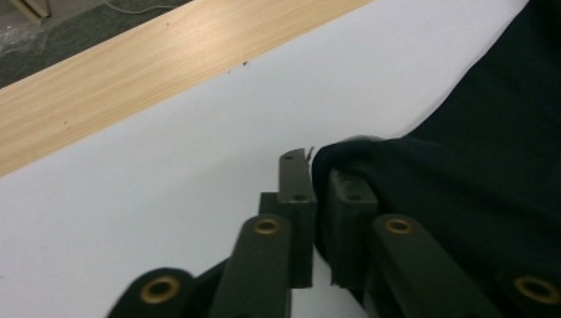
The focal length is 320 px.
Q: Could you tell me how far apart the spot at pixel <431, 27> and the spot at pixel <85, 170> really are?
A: 224 mm.
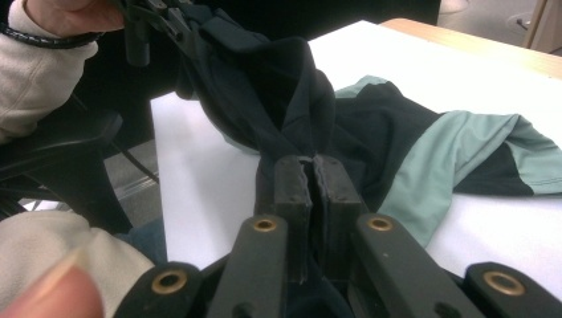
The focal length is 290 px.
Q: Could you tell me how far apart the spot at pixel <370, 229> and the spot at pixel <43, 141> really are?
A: 469 mm.
